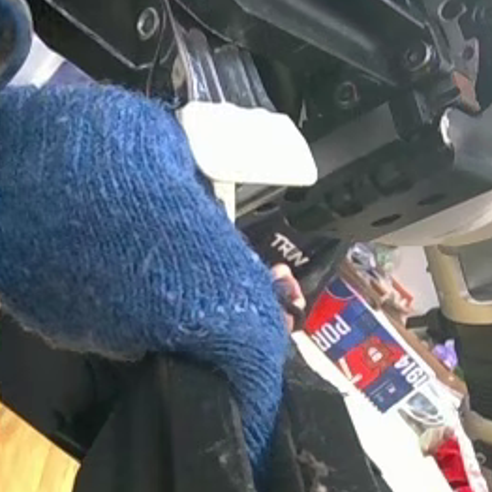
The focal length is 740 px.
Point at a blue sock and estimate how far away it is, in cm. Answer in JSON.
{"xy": [100, 237], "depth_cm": 7.9}
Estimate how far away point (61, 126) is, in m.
0.081
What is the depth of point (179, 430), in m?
0.066
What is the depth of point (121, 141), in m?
0.080
